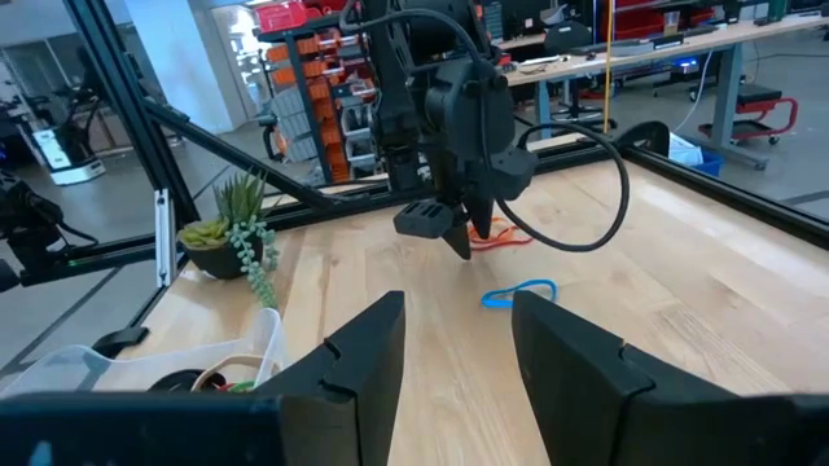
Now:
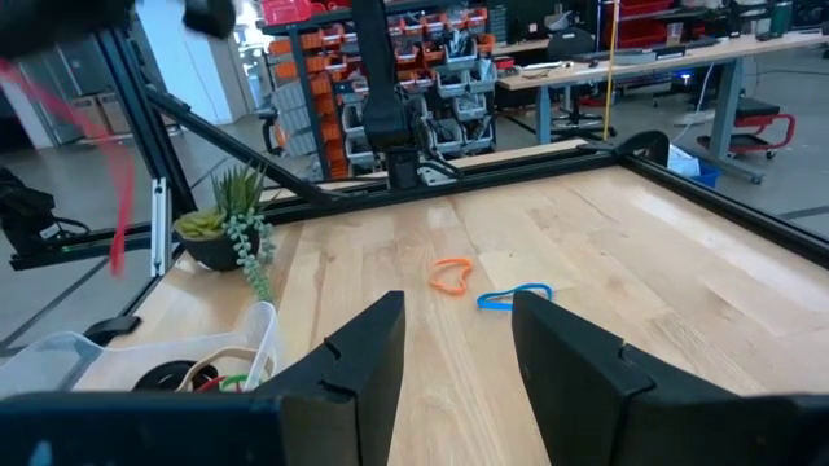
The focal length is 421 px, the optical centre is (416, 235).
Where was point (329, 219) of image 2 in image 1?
[331, 223]
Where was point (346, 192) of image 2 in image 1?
[347, 195]
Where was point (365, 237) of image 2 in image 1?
[368, 240]
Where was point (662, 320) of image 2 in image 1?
[669, 312]
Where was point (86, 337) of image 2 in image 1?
[94, 350]
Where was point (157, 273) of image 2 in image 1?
[163, 284]
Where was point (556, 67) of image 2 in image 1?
[553, 62]
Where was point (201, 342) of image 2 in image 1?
[208, 350]
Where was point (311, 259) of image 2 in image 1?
[315, 264]
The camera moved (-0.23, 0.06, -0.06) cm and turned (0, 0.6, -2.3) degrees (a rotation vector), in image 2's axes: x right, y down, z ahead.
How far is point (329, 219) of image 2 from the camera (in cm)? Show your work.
In image 1: (331, 223)
Lens distortion: small
With the camera's turn undone = (331, 223) rotated by (0, -0.6, 2.3) degrees = (327, 219)
Disparity in x = 327 - 329 = -2 px, too small to triangulate
Estimated depth ≈ 66.2 cm
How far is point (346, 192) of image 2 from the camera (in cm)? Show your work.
In image 1: (347, 195)
Lens distortion: small
With the camera's turn undone = (347, 195) rotated by (0, -0.6, 2.3) degrees = (344, 192)
Disparity in x = 344 - 346 = -2 px, too small to triangulate
Estimated depth ≈ 73.0 cm
